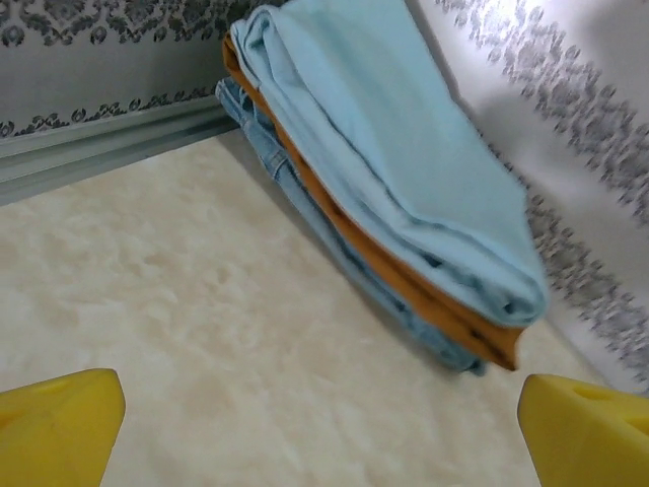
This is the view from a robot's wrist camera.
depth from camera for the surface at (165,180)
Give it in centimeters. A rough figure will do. 31
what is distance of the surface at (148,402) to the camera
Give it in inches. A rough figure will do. 9
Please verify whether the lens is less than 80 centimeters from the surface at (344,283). Yep
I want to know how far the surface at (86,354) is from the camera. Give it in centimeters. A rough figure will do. 21
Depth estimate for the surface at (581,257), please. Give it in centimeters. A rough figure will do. 53
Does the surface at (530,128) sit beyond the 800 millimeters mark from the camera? Nope
